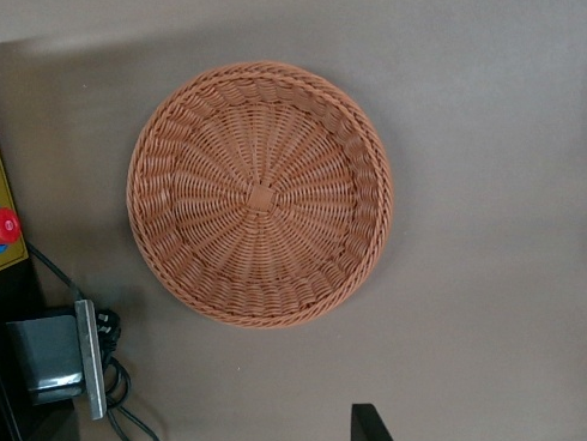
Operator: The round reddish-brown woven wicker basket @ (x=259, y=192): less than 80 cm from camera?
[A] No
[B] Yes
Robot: B
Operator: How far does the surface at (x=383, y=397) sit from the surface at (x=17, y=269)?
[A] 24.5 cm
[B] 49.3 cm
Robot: B
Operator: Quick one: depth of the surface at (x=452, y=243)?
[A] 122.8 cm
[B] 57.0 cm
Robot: B
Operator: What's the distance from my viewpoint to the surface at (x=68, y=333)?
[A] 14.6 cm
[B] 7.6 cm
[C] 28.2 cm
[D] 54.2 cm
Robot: D
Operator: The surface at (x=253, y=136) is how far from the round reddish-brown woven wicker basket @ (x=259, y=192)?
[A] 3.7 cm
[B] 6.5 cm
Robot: B
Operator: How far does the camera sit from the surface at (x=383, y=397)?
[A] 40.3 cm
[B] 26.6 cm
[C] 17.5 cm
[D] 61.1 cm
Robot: D
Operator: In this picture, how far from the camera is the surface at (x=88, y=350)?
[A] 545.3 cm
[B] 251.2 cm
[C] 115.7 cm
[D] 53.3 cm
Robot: D
